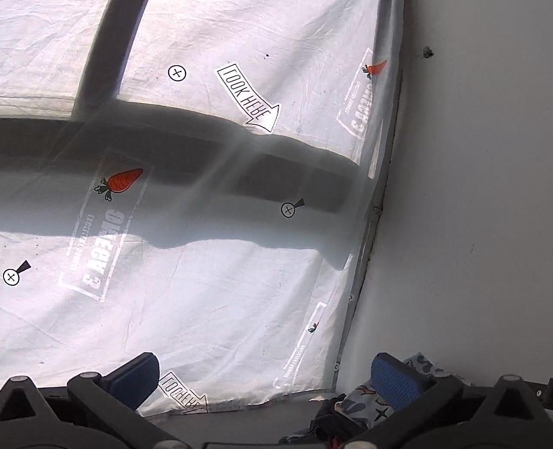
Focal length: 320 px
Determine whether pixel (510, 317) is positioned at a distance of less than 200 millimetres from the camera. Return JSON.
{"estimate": false}
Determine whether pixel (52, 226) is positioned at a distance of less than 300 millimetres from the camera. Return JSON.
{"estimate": false}
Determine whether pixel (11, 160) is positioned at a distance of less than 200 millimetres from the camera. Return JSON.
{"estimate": false}
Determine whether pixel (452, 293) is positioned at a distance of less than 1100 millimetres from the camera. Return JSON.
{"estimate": true}
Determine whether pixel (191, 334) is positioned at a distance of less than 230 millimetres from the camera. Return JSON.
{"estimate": false}
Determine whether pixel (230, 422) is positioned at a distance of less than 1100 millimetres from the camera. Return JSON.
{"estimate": true}
